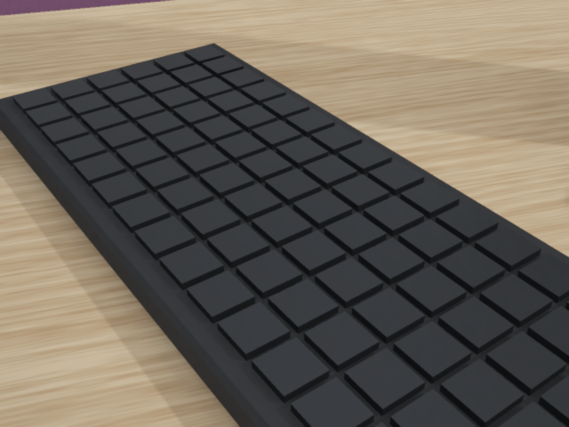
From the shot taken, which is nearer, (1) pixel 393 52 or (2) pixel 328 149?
(2) pixel 328 149

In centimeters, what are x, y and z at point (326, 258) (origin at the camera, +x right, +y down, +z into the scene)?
(1.4, 1.5, 23.9)

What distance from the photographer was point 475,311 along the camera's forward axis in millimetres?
218

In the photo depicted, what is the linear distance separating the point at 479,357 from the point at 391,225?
0.064 meters

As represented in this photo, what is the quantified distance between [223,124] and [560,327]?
0.557ft

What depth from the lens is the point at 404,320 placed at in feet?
0.705

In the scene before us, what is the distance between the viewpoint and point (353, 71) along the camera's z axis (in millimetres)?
404

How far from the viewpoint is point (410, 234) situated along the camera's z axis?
0.821ft

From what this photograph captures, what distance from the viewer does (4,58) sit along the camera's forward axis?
0.418 metres

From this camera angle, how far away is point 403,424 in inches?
7.22

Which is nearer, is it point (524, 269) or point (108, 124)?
point (524, 269)

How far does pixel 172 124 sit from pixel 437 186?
123mm

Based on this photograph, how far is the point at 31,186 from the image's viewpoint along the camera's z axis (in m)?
0.306

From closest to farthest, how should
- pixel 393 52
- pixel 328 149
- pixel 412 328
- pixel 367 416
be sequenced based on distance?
pixel 367 416 → pixel 412 328 → pixel 328 149 → pixel 393 52

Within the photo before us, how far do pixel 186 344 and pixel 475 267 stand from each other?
0.099 metres

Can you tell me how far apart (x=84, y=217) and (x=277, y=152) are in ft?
0.281

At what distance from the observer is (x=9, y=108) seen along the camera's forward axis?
1.100 ft

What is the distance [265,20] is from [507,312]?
31.1 cm

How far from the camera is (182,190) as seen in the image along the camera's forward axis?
0.894 ft

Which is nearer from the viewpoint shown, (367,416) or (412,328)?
(367,416)

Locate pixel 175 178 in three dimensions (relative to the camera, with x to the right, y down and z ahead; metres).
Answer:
(-0.044, -0.014, 0.280)

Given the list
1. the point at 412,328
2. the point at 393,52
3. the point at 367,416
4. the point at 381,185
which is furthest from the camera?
the point at 393,52

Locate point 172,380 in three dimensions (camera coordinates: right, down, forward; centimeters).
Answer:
(-3.5, 5.2, 21.7)
